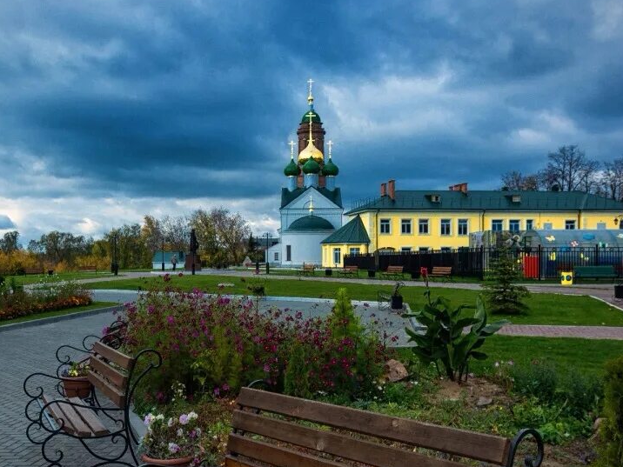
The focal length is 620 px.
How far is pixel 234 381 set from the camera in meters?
6.61

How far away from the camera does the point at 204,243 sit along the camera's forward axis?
2709 inches

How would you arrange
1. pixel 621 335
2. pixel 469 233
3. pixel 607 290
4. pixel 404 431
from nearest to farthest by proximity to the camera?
pixel 404 431 < pixel 621 335 < pixel 607 290 < pixel 469 233

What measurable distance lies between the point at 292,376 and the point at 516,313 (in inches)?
502

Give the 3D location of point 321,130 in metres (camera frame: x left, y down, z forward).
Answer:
(-1.11, -12.68, 77.99)

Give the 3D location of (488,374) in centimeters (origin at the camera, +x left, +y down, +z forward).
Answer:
(-232, 187, 841)

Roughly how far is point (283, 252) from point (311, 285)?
32.9 m

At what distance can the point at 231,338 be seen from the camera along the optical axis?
7.15m

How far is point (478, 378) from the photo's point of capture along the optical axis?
8.19 m

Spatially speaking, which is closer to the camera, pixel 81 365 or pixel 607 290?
pixel 81 365

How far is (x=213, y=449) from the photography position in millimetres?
4953

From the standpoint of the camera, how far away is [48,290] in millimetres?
20364

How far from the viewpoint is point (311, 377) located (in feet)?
22.3

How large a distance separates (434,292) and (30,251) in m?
42.0

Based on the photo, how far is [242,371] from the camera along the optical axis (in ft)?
22.5

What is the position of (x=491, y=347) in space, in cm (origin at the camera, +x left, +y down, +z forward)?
(-328, 211, 1171)

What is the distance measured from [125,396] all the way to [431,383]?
4034 mm

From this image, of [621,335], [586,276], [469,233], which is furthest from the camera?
[469,233]

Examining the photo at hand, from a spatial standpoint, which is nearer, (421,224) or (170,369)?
(170,369)

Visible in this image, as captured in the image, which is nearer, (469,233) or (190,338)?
(190,338)

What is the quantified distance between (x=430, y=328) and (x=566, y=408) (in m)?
1.75

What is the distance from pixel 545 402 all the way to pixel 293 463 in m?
4.32

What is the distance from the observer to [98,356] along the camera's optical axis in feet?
22.3
